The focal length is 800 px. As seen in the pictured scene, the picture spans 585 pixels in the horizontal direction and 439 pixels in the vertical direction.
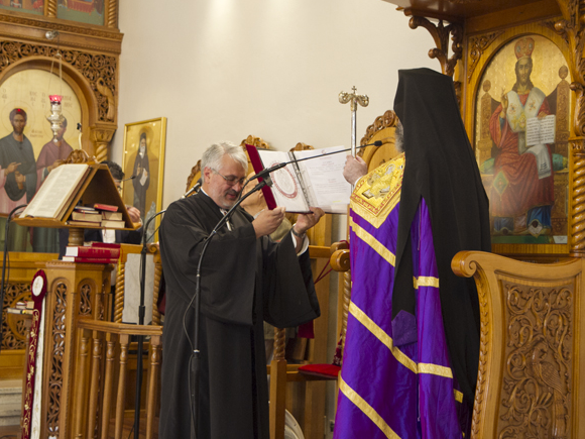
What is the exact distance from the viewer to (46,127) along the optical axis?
27.7 feet

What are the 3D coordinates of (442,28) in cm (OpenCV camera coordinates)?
(76, -97, 406)

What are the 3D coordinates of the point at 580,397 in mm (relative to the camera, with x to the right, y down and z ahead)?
(1174, 724, 3282)

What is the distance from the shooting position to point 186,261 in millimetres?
3706

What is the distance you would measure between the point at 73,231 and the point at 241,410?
2.15 metres

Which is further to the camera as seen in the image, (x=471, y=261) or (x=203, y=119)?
(x=203, y=119)

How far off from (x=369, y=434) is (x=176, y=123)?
4957 mm

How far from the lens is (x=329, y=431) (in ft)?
17.4

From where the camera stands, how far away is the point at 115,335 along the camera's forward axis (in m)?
5.16

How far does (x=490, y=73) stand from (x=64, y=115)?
5.79m

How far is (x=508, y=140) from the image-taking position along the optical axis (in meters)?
3.81

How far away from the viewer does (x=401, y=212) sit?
311 centimetres

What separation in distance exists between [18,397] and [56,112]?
2.60m

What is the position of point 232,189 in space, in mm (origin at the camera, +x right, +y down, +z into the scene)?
(-292, -147, 3882)

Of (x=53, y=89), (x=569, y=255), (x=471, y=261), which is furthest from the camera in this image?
(x=53, y=89)

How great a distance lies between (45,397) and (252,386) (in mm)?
1868

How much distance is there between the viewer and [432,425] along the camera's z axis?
9.76 ft

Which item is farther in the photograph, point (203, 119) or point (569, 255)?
point (203, 119)

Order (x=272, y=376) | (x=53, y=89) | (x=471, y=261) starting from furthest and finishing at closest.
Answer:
1. (x=53, y=89)
2. (x=272, y=376)
3. (x=471, y=261)

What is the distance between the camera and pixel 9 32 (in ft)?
26.8

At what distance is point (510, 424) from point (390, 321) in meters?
0.59

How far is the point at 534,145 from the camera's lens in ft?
12.1

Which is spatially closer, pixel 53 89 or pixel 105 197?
pixel 105 197
